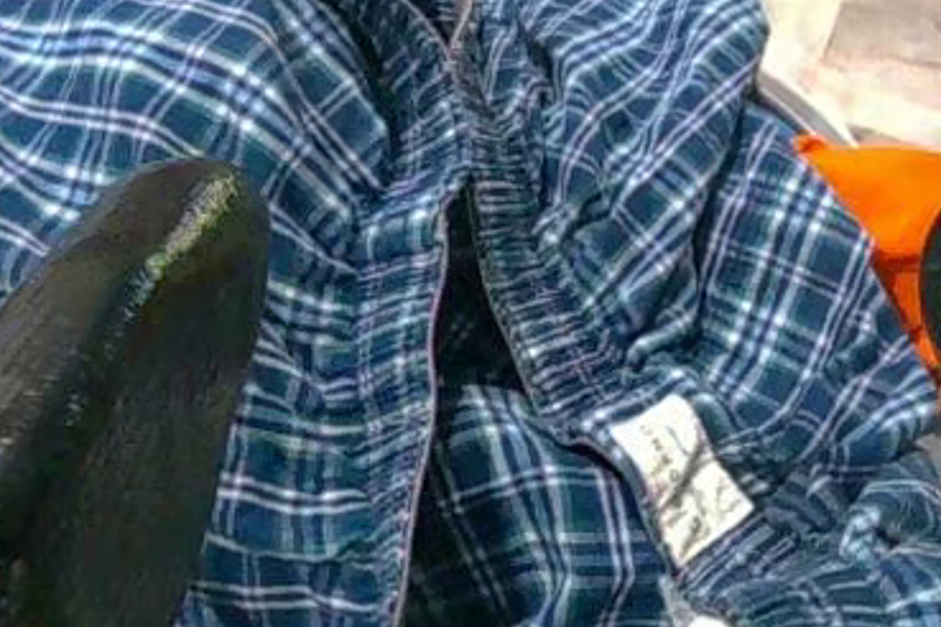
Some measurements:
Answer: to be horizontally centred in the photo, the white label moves left.
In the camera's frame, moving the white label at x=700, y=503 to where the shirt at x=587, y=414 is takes 2.7 cm to the left, 1.9 cm up and 1.1 cm forward.
